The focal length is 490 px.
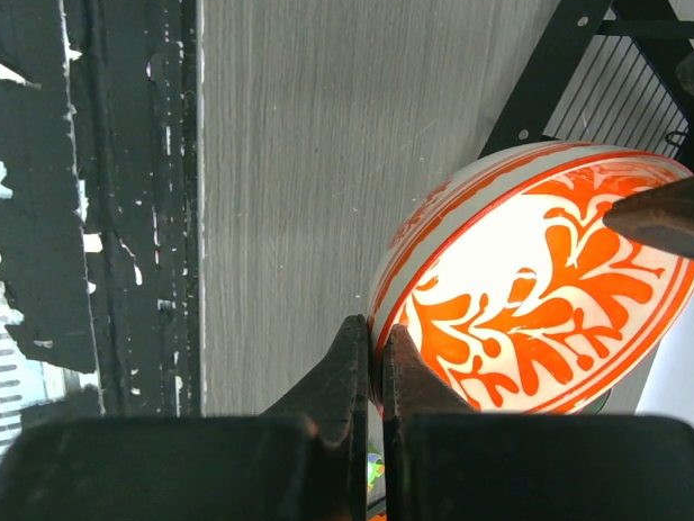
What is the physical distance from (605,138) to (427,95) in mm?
242

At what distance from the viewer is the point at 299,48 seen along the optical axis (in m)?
0.326

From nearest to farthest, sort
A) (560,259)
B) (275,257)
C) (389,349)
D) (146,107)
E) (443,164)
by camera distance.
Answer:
(389,349)
(560,259)
(146,107)
(275,257)
(443,164)

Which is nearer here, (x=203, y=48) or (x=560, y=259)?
(x=560, y=259)

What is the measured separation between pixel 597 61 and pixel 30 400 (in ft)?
1.771

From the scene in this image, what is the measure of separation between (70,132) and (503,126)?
29.9 centimetres

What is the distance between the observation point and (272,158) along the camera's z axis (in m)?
0.343

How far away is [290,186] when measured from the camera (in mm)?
357

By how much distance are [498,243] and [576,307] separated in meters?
0.044

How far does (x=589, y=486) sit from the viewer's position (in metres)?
0.030

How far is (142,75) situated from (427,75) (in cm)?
20.3

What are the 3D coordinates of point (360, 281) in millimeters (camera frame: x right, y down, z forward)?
(13, 18, 417)

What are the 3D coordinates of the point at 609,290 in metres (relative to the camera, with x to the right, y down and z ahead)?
(0.098, 0.011, 0.173)

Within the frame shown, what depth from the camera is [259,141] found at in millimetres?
336

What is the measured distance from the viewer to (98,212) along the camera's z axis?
305mm

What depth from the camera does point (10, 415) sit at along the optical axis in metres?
0.323

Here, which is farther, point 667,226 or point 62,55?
point 62,55

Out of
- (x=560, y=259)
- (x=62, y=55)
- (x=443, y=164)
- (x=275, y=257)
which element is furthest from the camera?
(x=443, y=164)

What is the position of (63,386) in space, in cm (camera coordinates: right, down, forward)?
(-18.4, 8.3, 33.1)

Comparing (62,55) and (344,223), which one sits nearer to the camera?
(62,55)

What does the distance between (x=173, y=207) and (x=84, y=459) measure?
0.309 metres

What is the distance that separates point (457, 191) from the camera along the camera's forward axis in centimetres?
12.6

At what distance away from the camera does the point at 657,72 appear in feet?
1.520
